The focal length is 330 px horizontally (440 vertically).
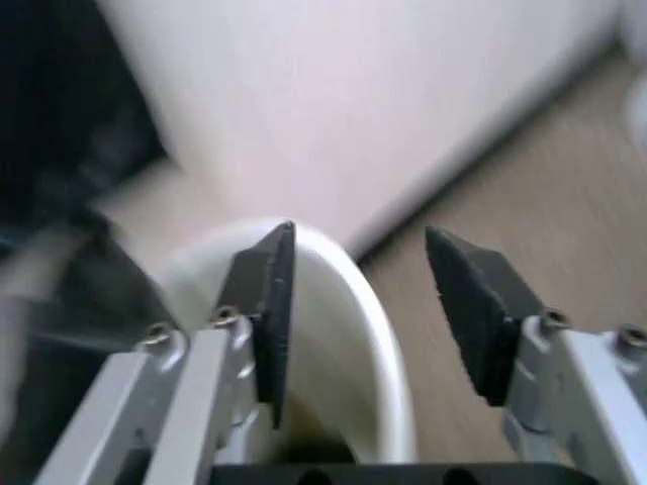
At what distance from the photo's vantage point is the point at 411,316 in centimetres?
47.9

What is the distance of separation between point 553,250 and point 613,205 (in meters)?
0.099

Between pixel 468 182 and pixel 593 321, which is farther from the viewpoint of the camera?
pixel 468 182

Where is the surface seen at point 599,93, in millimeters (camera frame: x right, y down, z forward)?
(504, -202, 585)

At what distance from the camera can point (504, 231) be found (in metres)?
0.502

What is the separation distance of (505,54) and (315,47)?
0.324 metres

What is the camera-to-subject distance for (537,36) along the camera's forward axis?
0.522 meters

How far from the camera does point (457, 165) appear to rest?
1.812 feet

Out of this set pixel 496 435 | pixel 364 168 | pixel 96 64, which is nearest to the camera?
pixel 96 64

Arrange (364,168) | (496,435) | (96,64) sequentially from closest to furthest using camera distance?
(96,64), (496,435), (364,168)

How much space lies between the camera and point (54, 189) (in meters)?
0.288

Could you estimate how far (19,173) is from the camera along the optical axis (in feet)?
0.884

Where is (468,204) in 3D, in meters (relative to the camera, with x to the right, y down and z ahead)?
(0.254, -0.050, 0.559)

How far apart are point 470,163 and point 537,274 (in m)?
0.182

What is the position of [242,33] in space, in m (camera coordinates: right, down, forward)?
(-0.081, -0.165, 0.344)

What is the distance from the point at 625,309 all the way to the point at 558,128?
0.293m

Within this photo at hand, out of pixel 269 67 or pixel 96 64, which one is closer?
pixel 96 64

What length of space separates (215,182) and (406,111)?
0.899 ft

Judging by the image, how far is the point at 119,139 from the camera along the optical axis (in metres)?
0.298

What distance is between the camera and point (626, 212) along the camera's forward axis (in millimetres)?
447

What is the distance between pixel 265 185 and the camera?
0.421 meters

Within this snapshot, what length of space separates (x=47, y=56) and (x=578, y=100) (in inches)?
30.08

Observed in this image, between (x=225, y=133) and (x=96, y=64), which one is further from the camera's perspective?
(x=225, y=133)
